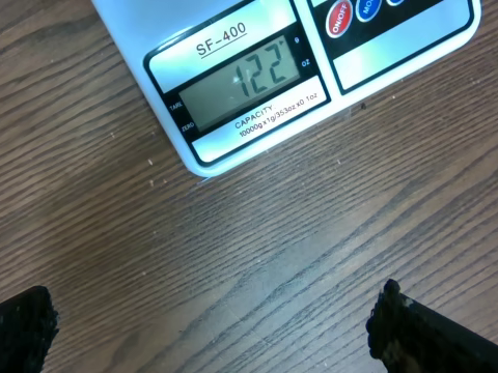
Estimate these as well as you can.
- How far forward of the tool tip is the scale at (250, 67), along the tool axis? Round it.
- ~0.08 m
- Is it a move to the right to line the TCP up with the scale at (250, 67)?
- yep
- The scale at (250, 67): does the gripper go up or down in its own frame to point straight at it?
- up
